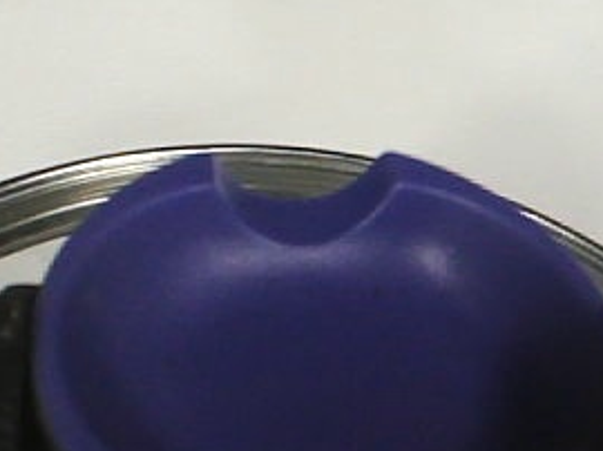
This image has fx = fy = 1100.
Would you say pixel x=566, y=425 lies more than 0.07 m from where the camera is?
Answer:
yes
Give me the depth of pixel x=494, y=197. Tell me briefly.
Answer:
0.118 m, roughly.
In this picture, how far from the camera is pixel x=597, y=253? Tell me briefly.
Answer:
Looks like 0.199 m.
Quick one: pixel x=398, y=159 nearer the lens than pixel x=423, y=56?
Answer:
yes
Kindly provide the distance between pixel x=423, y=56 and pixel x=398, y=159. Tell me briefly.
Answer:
approx 0.209 m
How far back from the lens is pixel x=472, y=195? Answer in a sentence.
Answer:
It's roughly 0.117 m from the lens.
